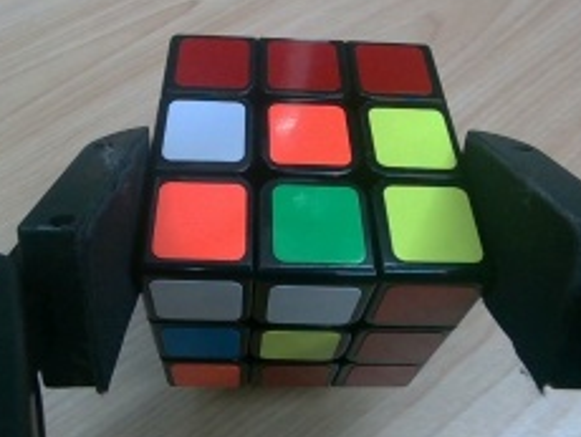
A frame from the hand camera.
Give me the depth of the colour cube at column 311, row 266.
8.5 cm.
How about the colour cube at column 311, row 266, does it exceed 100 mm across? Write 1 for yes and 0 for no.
0
